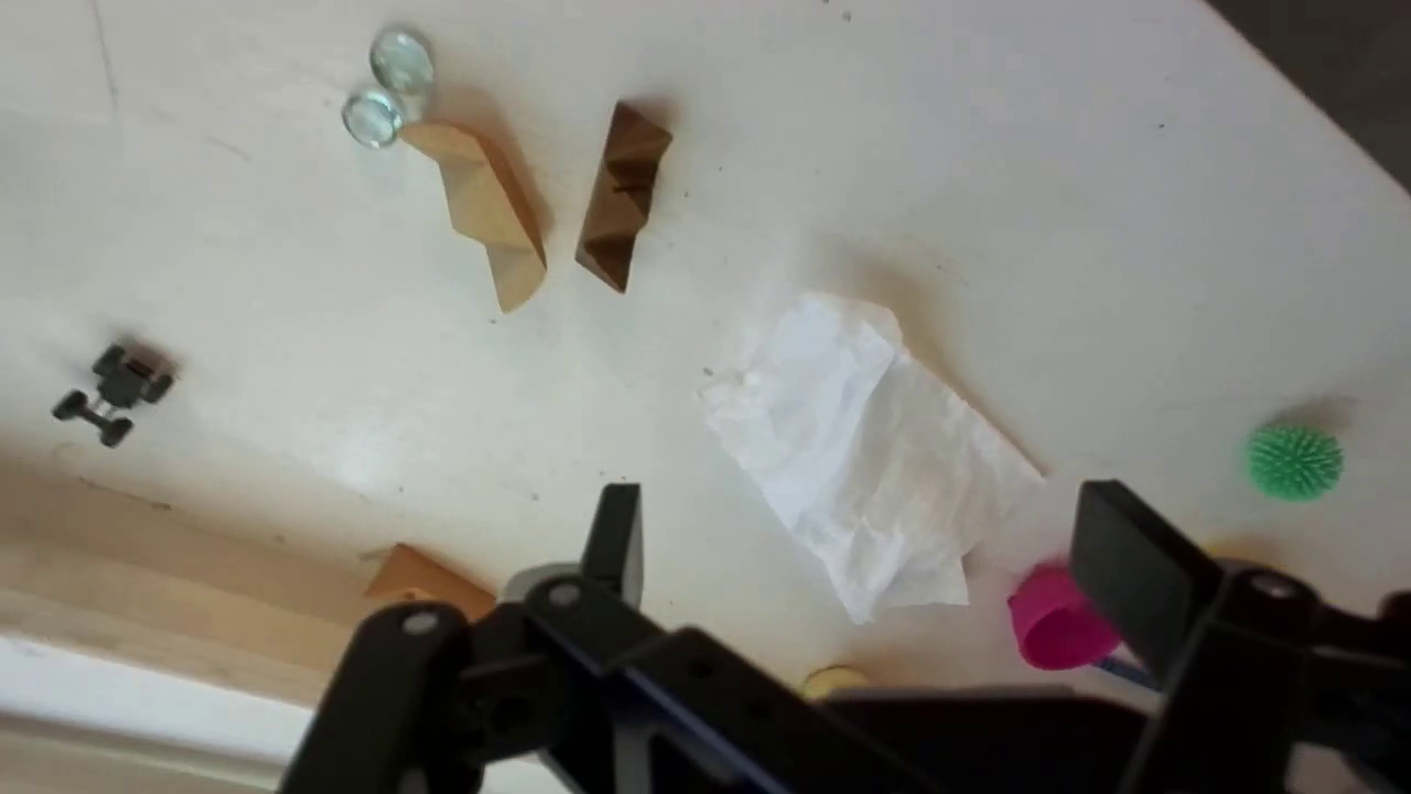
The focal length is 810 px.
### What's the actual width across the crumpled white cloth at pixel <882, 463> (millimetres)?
99 millimetres or so.

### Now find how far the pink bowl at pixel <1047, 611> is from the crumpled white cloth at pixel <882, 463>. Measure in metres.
Looks like 0.136 metres.

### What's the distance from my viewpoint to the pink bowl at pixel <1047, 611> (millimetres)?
Close to 420 millimetres.

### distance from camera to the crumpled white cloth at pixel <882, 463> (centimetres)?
I'd estimate 36.8 centimetres.

